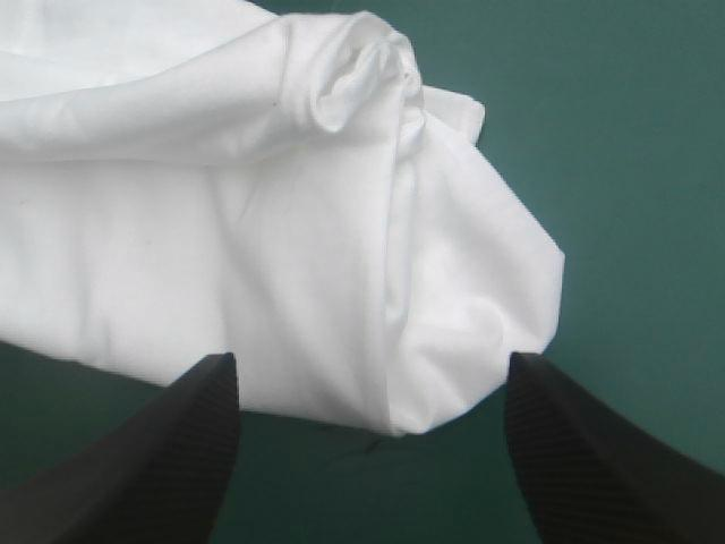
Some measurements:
L/R offset to the cloth at pixel [238, 178] from the tips (cm)? -> Left 4.8 centimeters.
What forward advance puts the fingertips level with the cloth at pixel [238, 178] (cm)? -> Around 10.2 centimeters.
Gripper vs the cloth at pixel [238, 178] in the camera picture: move up or move down to point straight at it? -> Up.
